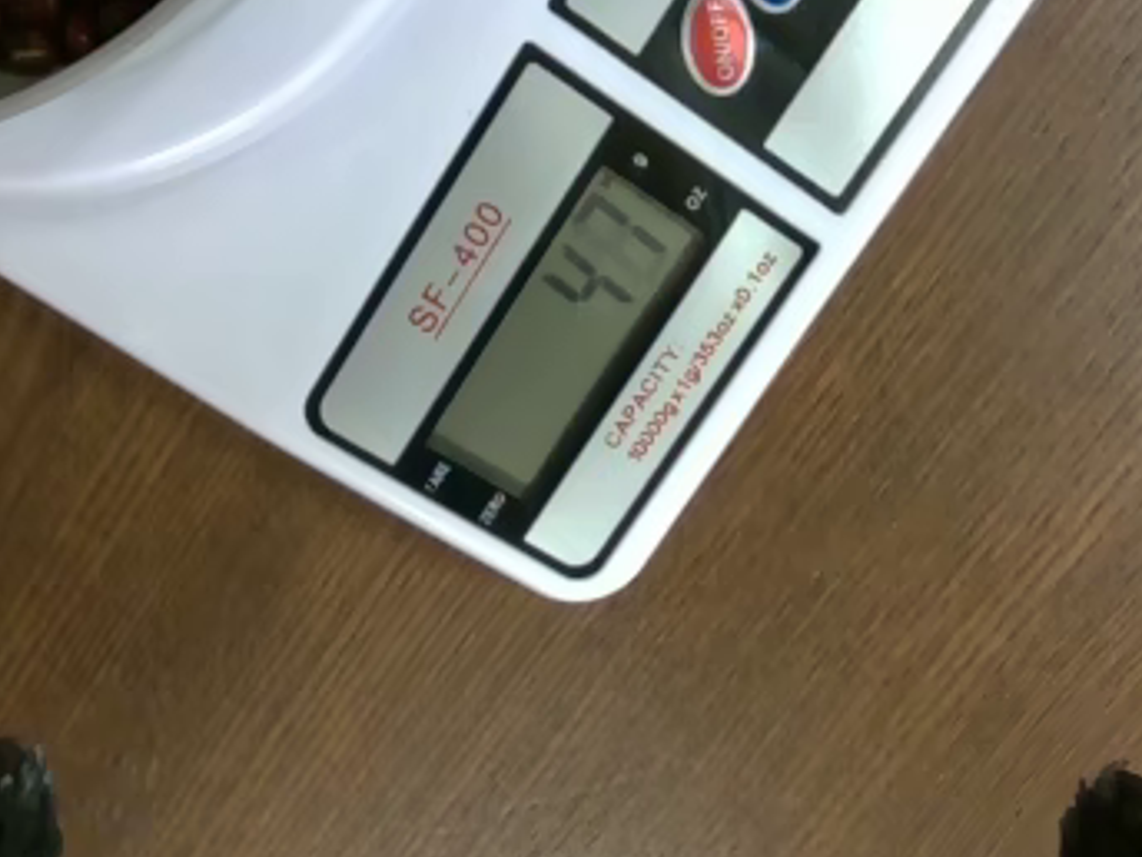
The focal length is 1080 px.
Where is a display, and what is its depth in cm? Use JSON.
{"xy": [589, 300], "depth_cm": 17.1}
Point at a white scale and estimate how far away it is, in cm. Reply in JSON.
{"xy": [469, 207], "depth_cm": 16.6}
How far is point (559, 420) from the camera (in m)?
0.18
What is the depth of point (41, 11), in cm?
13.7
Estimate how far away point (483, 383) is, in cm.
17.3
